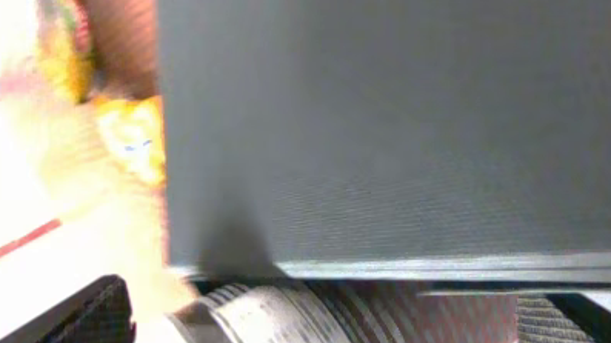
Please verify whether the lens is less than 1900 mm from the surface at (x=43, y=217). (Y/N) Y
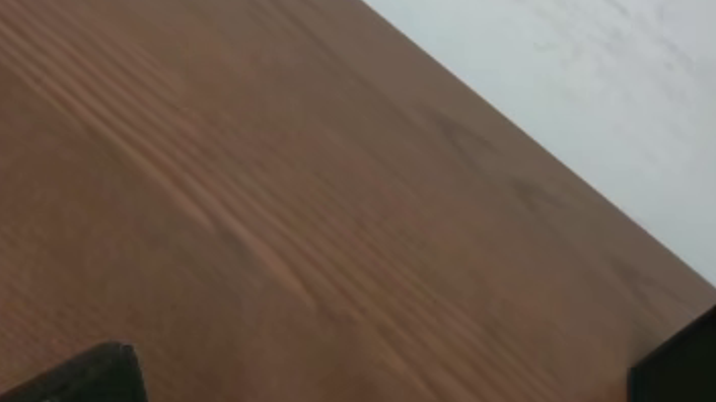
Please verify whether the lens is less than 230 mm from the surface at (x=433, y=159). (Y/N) N
